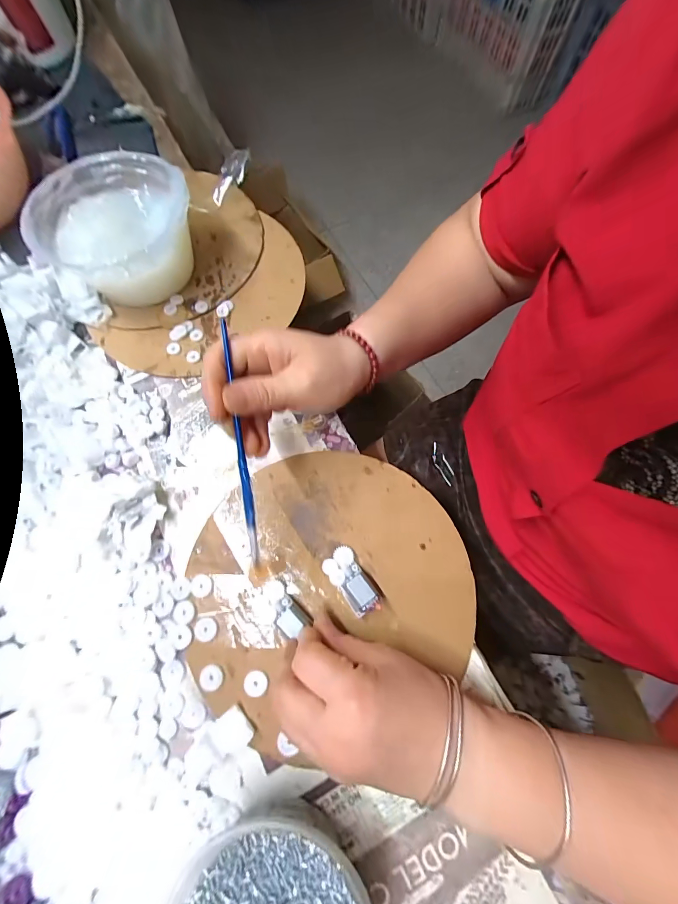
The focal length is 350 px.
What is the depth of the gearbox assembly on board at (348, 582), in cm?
27.6
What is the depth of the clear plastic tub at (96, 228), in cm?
35.3
